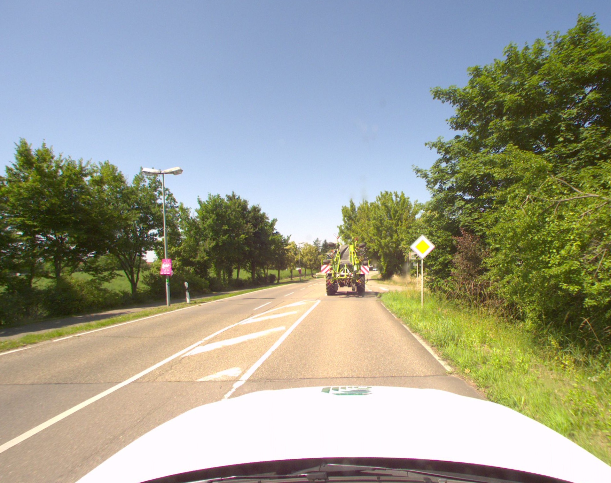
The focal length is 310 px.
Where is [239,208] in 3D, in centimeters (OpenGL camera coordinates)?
(-740, 370, -3775)

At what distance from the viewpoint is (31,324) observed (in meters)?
13.4

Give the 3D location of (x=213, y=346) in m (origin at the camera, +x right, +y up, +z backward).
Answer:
(-1.88, -2.17, -6.56)

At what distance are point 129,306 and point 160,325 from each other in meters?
11.8

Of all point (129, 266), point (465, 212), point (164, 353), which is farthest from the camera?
point (129, 266)

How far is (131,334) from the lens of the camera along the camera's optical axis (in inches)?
322

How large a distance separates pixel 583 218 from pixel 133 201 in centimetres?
2409

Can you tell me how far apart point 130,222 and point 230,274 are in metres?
19.6

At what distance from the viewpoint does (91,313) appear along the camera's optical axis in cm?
1665

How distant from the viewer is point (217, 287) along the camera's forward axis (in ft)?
103

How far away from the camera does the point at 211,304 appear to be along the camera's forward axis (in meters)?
15.0

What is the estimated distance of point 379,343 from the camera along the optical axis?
6051 millimetres

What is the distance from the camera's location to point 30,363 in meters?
5.93

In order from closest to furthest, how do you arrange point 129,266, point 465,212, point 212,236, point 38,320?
point 465,212
point 38,320
point 129,266
point 212,236

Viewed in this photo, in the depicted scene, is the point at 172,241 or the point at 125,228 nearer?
the point at 125,228

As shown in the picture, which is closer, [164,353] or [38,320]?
[164,353]

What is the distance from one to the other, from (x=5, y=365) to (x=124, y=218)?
46.1 ft

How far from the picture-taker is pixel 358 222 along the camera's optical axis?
47188mm

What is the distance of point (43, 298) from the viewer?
14957 millimetres

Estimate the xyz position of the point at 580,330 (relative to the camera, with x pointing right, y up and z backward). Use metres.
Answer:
(5.35, -1.69, -5.31)

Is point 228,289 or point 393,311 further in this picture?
point 228,289

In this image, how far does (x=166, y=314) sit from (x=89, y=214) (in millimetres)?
9099

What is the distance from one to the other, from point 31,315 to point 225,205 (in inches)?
841
